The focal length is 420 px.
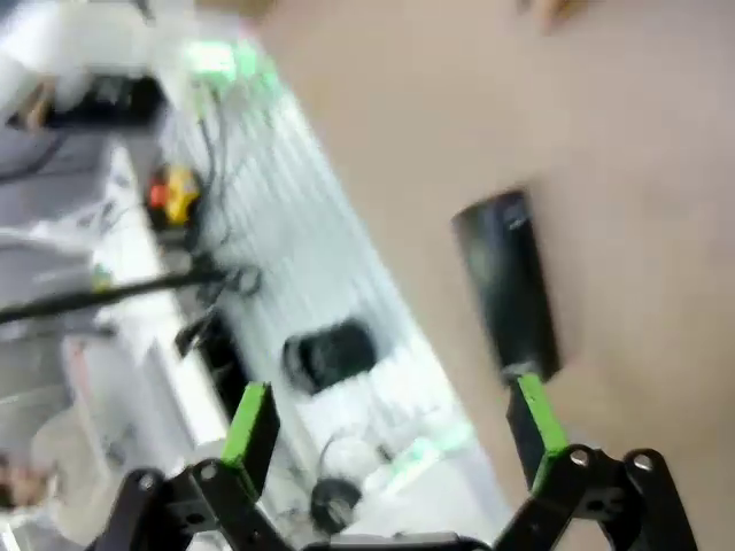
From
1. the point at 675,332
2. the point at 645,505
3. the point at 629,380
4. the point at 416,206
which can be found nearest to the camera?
the point at 645,505

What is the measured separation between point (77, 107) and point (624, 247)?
304.9cm

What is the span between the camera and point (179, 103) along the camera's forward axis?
655 mm

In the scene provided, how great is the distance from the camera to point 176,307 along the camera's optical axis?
0.75 m

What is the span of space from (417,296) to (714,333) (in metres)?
0.22

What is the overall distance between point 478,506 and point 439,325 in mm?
259

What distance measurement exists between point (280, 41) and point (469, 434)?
48.3cm

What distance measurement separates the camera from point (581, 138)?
0.717 ft

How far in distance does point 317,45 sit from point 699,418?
0.43 metres

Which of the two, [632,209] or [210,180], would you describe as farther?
[210,180]

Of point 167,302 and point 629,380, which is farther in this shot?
point 167,302

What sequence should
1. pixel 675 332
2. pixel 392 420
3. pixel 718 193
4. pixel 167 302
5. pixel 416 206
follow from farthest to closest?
pixel 167 302 > pixel 392 420 > pixel 416 206 > pixel 675 332 > pixel 718 193

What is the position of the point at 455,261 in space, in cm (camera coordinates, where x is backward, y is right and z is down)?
(-29.5, 6.3, -1.6)

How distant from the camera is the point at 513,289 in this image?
0.739ft

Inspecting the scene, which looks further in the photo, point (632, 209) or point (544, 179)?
point (544, 179)

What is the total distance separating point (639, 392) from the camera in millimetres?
217

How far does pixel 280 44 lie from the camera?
37.9 cm

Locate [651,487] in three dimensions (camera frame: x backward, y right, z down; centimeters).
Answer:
(-7.3, 6.6, 4.7)

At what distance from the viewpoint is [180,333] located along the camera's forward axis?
71.3 centimetres

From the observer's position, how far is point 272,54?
39.1 cm

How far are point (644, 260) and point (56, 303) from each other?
0.56 metres

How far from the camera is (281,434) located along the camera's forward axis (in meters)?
0.73

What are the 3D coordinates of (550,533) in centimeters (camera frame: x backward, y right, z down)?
(-6.9, 3.7, 5.1)
